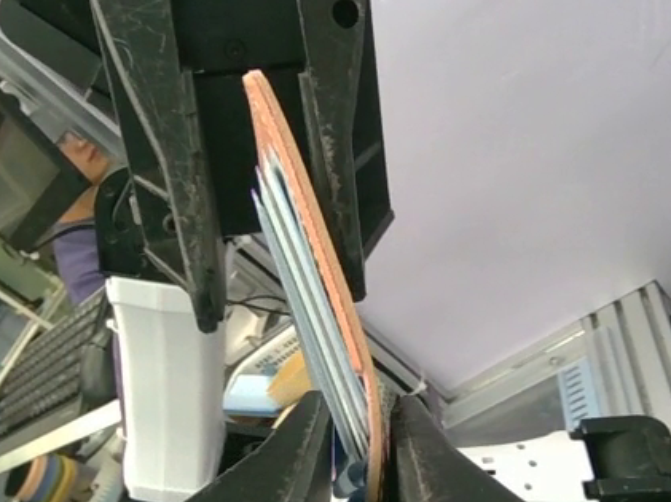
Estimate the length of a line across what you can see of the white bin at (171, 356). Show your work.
True size ≈ 5.5 cm
Opposite edges: (122, 393), (222, 384)
Size in the image = sqrt((222 - 122)^2 + (393 - 384)^2) = 100 px
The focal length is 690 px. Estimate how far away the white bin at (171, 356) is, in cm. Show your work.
Distance from the camera = focal length * true size / size in the image = 690 * 5.5 / 100 = 38.0 cm
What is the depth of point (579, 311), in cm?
77.4
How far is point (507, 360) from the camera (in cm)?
82.9
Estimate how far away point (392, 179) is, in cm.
68.2
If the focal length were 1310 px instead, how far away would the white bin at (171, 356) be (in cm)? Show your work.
Distance from the camera = focal length * true size / size in the image = 1310 * 5.5 / 100 = 72.0 cm
